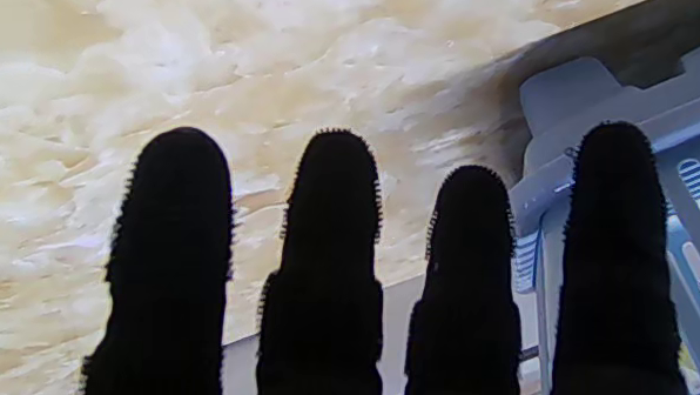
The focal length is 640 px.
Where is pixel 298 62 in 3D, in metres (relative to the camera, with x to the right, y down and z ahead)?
(-0.019, -0.054, 0.258)

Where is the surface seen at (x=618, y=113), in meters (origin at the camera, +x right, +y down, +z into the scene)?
(0.121, -0.037, 0.272)

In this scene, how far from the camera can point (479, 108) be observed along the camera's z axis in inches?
13.01

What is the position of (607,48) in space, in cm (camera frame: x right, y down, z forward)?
(12.9, -7.4, 29.9)

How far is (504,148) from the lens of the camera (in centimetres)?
38.9

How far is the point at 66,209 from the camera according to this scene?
1.078ft

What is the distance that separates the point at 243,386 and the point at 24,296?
27.5 centimetres

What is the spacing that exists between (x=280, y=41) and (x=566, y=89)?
0.140m

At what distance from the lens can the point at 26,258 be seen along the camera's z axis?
0.367 meters

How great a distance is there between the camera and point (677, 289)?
0.238 metres

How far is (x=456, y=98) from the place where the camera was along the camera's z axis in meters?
0.314

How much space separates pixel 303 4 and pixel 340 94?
0.066 m

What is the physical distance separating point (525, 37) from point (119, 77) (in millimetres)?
166

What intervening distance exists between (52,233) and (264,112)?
0.439ft

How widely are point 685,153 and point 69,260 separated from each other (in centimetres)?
32.1

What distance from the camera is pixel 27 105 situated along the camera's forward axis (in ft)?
0.816

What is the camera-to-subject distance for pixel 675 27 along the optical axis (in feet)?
0.966

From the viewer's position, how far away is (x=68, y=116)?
10.26 inches
